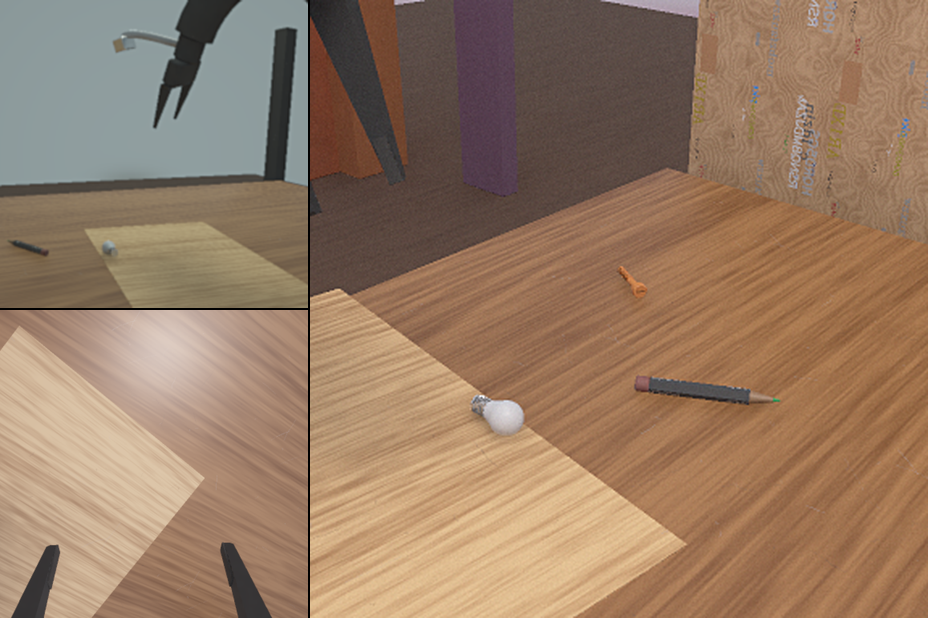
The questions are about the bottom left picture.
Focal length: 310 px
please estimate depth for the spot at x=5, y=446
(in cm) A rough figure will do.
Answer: 31
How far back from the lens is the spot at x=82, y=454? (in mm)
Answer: 333
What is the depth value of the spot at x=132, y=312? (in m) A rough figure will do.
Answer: 0.31
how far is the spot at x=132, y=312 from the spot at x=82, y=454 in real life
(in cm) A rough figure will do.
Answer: 15
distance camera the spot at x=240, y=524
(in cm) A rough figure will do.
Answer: 41
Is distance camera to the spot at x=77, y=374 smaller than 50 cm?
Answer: Yes
